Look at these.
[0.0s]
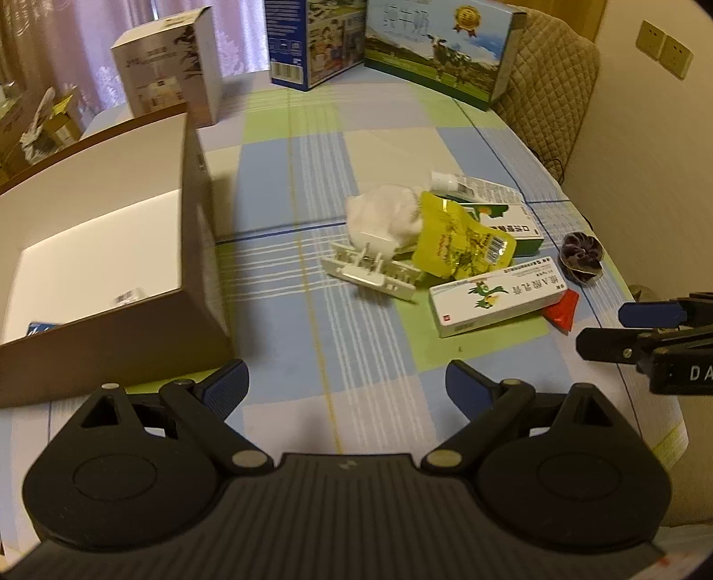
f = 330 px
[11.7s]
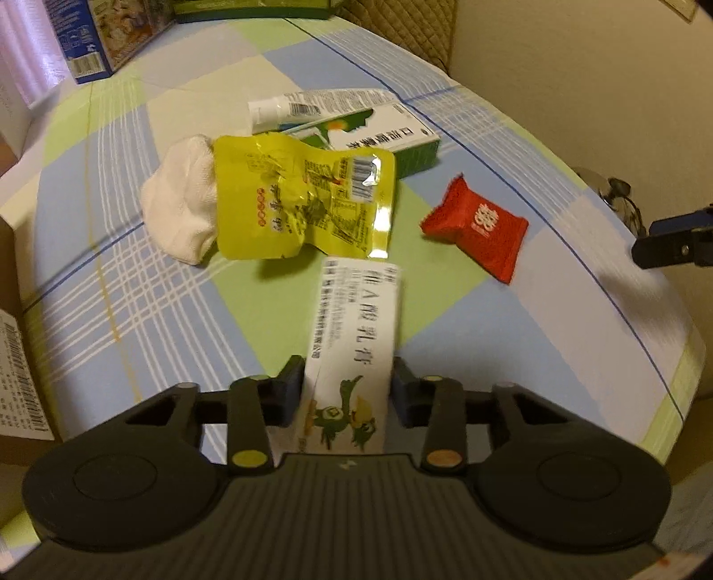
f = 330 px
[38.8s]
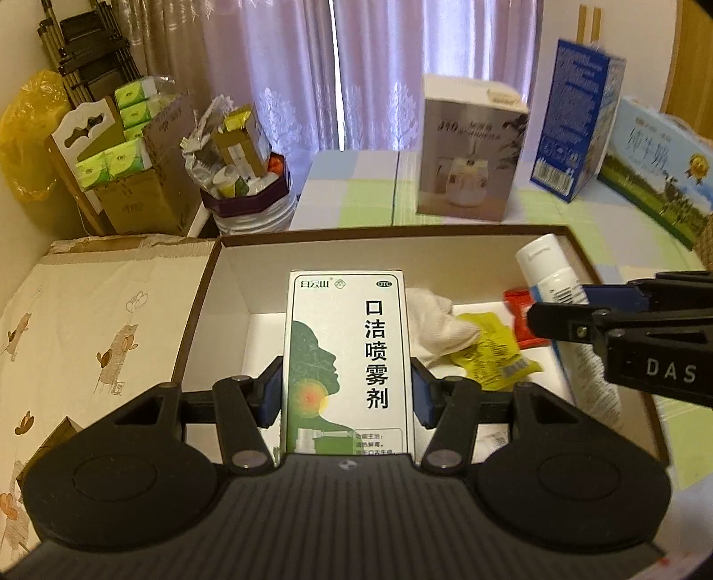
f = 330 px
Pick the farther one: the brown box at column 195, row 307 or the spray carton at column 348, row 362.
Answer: The brown box
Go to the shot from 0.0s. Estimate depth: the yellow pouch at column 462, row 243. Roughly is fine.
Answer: 11 inches
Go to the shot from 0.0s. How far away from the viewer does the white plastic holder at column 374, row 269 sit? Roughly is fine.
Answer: 10 inches
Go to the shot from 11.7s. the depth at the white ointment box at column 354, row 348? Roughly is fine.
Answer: 5 inches
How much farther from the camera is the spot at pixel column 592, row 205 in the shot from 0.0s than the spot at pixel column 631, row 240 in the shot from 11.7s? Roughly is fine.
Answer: 21 inches
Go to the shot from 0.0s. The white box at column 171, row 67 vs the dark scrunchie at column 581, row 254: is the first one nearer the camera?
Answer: Nope
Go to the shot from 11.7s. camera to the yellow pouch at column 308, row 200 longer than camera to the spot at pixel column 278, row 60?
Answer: Nope
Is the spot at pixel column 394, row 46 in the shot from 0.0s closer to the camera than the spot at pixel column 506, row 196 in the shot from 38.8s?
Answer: Nope
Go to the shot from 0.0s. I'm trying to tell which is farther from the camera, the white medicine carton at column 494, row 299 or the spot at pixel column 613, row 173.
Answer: The spot at pixel column 613, row 173
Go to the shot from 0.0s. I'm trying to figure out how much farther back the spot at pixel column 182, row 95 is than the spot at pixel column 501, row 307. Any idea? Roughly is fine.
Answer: 5 inches
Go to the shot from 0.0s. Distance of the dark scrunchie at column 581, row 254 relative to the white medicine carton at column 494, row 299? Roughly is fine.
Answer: 5 inches
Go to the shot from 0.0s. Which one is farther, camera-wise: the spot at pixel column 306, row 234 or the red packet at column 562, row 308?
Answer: The spot at pixel column 306, row 234
